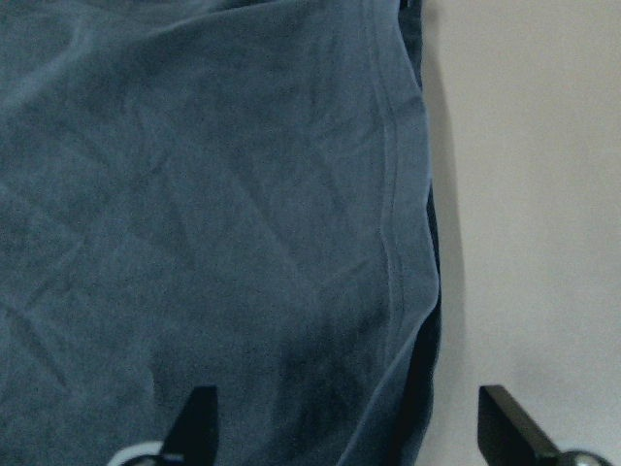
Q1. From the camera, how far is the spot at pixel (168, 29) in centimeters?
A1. From the viewpoint of this photo, the spot at pixel (168, 29) is 23.7cm away.

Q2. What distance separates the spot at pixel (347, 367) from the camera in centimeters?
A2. The distance between the camera and the spot at pixel (347, 367) comes out to 17.5cm.

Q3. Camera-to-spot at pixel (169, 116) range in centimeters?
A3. The spot at pixel (169, 116) is at a depth of 22.6cm.

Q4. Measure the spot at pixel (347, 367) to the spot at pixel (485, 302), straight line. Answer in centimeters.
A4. A straight line from the spot at pixel (347, 367) to the spot at pixel (485, 302) would be 6.4cm long.

